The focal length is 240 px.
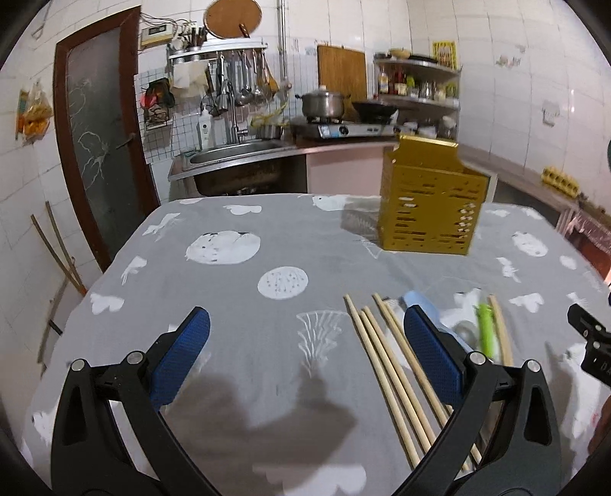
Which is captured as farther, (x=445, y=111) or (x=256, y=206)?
(x=445, y=111)

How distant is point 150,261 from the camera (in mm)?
315

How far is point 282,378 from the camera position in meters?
0.182

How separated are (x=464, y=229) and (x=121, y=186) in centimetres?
169.4

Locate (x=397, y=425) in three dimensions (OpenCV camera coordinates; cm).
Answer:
(7.4, 14.7, 13.6)

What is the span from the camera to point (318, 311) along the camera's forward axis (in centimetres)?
25.0

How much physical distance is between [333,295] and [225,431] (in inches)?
7.42

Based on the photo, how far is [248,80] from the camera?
1169 mm

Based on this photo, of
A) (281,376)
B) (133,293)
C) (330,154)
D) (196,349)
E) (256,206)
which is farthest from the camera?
(330,154)

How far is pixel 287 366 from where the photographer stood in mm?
193

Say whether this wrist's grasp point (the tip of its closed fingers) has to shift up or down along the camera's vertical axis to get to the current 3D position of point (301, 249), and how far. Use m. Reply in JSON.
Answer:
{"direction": "up", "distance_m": 0.025}

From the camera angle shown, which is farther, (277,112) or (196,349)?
(277,112)

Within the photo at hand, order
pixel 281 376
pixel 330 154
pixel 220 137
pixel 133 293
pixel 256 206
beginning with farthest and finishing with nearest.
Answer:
pixel 220 137, pixel 330 154, pixel 256 206, pixel 133 293, pixel 281 376

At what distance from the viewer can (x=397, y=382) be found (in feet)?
0.548

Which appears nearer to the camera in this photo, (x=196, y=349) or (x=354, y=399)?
(x=196, y=349)

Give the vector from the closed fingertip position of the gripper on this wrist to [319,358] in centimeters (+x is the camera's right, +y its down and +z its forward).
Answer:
(1.4, 7.2, 6.9)

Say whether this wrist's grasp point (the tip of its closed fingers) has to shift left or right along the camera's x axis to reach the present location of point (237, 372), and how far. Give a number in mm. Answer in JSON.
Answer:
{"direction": "left", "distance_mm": 61}

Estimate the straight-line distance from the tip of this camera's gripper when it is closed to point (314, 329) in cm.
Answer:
11.2

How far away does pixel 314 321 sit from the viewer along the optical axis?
238mm

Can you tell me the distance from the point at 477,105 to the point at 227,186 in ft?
6.415

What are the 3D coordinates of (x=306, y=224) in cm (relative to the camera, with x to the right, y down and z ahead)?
(0.1, -3.1, 40.2)

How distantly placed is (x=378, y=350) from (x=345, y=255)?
157 mm

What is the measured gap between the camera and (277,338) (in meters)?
0.219

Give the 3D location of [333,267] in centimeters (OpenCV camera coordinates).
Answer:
(3.7, 3.3, 31.0)

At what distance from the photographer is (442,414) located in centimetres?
13.4

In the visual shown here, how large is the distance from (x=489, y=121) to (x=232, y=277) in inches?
81.40

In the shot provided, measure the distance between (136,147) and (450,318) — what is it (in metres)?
1.622
